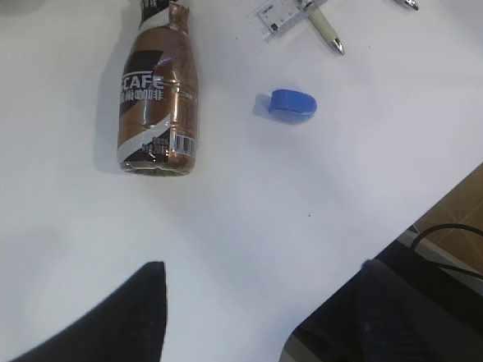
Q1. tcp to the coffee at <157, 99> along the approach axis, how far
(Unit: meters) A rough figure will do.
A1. 0.19

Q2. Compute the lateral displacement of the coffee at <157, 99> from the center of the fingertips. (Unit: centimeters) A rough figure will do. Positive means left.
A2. +7

